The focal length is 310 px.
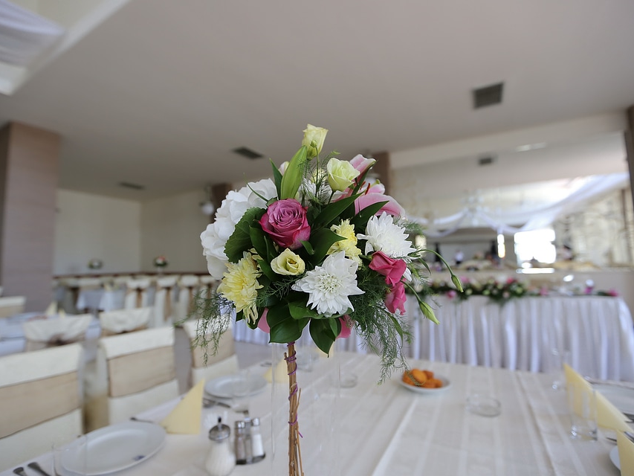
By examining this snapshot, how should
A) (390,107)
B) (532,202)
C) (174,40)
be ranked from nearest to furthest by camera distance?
1. (174,40)
2. (390,107)
3. (532,202)

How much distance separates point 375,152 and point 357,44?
3.18 m

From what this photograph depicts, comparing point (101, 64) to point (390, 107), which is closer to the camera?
point (101, 64)

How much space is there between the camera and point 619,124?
4.73 m

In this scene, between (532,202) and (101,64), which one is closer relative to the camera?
(101,64)

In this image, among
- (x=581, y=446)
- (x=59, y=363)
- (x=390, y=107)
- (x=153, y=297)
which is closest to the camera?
(x=581, y=446)

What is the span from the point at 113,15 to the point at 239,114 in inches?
76.1

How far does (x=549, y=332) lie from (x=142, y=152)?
6.55m

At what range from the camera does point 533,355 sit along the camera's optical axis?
2.90 m

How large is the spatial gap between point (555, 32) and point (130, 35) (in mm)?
3961

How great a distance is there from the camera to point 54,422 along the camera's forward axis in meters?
1.11

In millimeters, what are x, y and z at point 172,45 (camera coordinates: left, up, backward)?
(1404, 1855, -2943)

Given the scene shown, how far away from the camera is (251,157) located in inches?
241

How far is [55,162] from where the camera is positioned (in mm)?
4742

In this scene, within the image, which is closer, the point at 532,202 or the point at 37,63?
the point at 37,63

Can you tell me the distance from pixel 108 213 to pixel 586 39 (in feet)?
34.6

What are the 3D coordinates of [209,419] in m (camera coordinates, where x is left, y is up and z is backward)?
(0.34, -0.57, -0.97)

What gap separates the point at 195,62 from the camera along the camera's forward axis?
3209 mm

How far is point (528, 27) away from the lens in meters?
2.91

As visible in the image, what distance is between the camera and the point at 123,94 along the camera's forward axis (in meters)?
3.76

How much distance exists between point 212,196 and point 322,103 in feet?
15.4

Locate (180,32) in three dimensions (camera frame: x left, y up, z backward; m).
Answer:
(1.24, 1.87, -2.78)

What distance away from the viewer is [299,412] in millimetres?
613
